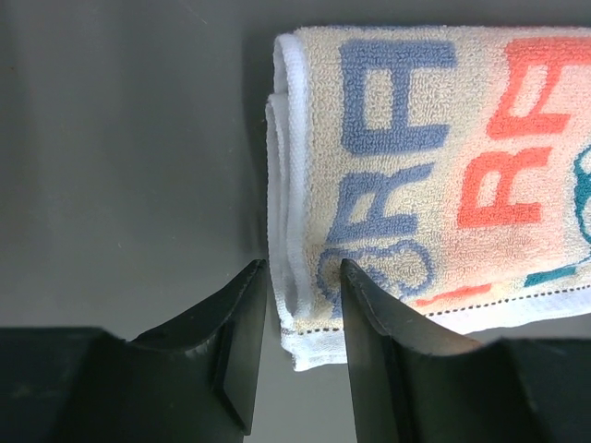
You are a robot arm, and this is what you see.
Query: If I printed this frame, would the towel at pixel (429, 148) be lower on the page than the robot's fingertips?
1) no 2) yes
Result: 1
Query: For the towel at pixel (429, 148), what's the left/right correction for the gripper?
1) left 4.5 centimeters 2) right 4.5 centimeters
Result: 2
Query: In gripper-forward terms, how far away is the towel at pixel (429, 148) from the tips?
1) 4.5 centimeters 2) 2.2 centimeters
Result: 2
